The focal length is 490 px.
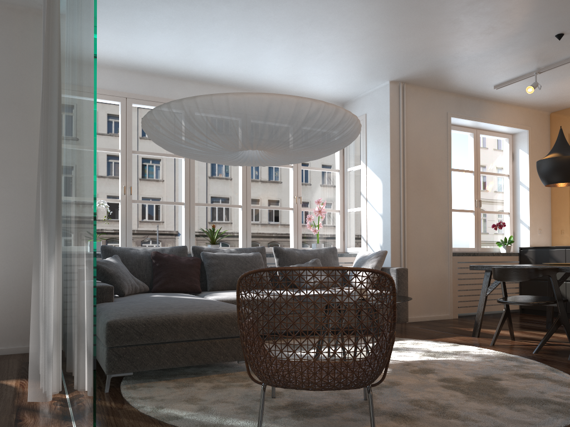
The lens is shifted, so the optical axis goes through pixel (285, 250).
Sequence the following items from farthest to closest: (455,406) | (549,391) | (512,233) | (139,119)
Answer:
(139,119)
(512,233)
(549,391)
(455,406)

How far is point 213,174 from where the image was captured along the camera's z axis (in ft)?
183

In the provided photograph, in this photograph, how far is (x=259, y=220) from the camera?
182 ft

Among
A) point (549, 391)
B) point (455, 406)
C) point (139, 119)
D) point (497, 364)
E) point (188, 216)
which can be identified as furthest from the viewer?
point (139, 119)

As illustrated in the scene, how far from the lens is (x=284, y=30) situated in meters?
4.39

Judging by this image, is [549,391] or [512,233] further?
[512,233]

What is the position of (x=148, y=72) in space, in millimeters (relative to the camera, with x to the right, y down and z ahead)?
(-1481, -1939, 5358)

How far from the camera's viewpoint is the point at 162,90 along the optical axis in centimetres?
543

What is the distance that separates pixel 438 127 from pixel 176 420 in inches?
196

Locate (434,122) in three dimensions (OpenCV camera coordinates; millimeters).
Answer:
(1811, -1558, 5965)

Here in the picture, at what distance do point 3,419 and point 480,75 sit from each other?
5.49 metres

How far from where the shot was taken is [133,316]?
2.87 metres

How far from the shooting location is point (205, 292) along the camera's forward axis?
15.2 feet

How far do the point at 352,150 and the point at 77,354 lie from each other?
31831 mm

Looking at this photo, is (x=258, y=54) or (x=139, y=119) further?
(x=139, y=119)

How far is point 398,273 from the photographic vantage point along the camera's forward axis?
16.3 feet

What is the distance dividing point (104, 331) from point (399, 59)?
3975 millimetres

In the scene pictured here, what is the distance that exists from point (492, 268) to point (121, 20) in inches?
149

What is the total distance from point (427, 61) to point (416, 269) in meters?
2.30

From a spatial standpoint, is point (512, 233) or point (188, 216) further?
point (512, 233)

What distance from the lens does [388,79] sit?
5.60 metres

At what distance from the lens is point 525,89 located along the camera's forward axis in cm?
598

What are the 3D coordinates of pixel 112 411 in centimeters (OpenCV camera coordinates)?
(-85, 79, 243)
